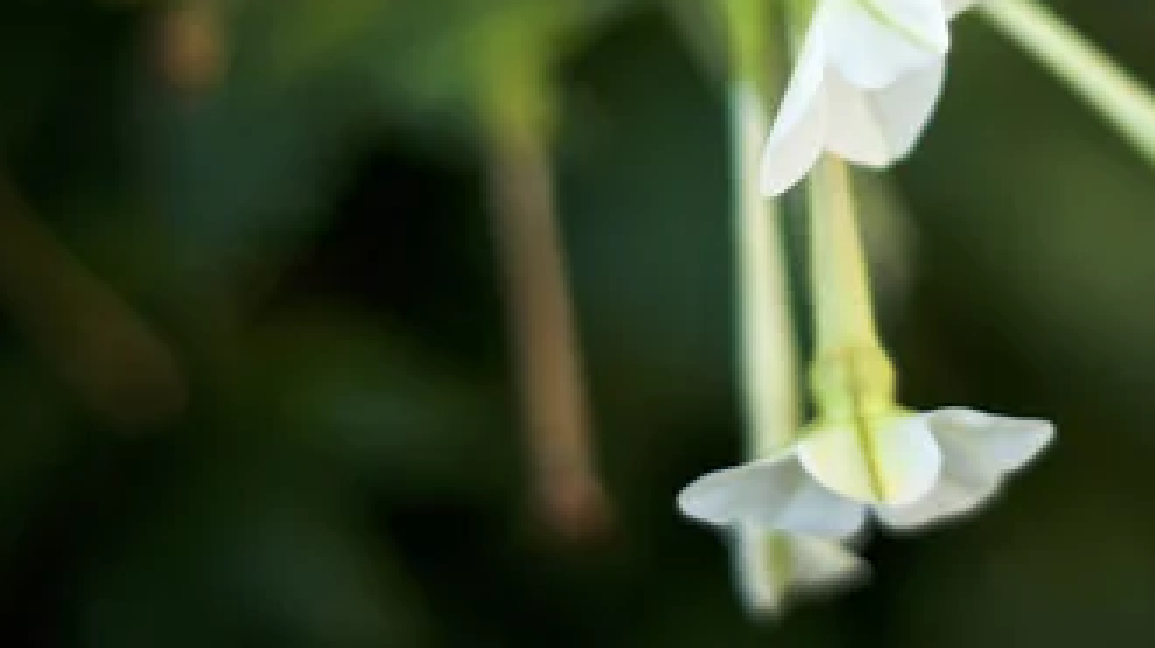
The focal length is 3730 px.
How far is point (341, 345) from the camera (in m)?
0.456
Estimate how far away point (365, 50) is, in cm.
42.6
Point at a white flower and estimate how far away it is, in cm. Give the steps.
Pixel: (873, 474)
Edges: (680, 506), (1051, 439)
Apparent size = √((1051 - 680)² + (506 - 439)²) = 377 px
Physical size ≈ 3.3 cm
Depth = focal length · physical size / apparent size = 3730 · 3.3 / 377 = 32.6 cm
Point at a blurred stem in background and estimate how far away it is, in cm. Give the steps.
Pixel: (540, 302)
Edges: (505, 50), (575, 541)
Apparent size = √((575 - 505)² + (541 - 50)²) = 496 px
Physical size ≈ 5.6 cm
Depth = focal length · physical size / apparent size = 3730 · 5.6 / 496 = 42.1 cm
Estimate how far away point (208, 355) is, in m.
0.459
